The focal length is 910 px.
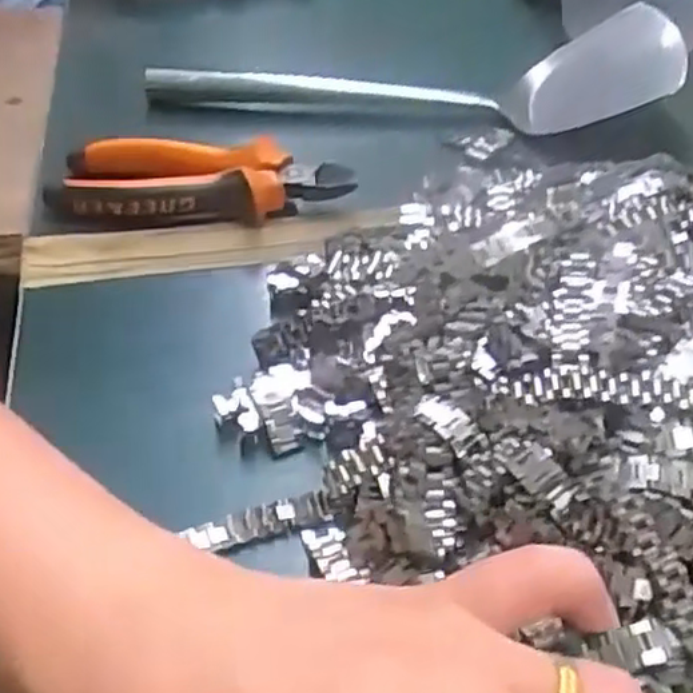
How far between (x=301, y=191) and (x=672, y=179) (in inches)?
6.84

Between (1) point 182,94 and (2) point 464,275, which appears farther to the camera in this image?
(1) point 182,94

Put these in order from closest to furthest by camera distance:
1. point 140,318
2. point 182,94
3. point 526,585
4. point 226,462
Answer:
point 526,585, point 226,462, point 140,318, point 182,94

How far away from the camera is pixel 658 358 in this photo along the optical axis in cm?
32.2

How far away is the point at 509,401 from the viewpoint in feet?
1.036

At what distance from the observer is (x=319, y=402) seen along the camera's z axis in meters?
0.350

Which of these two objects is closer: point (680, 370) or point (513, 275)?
point (680, 370)

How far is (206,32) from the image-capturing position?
70.1 cm

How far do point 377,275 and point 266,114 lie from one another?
20.7cm

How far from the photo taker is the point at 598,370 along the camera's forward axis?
0.314 meters

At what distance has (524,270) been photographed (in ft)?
1.207

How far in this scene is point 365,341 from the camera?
1.204ft

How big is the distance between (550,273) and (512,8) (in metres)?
0.459

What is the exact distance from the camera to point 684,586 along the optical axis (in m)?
0.278

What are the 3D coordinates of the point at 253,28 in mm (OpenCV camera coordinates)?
(-75, -254, 728)

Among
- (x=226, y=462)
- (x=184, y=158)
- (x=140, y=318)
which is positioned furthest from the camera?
(x=184, y=158)

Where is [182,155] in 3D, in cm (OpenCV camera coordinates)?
(-8.5, -9.8, 46.8)

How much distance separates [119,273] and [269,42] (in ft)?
1.277

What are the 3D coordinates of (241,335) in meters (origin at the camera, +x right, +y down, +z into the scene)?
(-0.044, -0.004, 0.380)

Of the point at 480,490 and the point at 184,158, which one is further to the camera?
the point at 184,158

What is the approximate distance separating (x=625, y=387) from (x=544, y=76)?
31.3cm

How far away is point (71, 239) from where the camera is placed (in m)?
0.443

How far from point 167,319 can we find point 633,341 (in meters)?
0.194
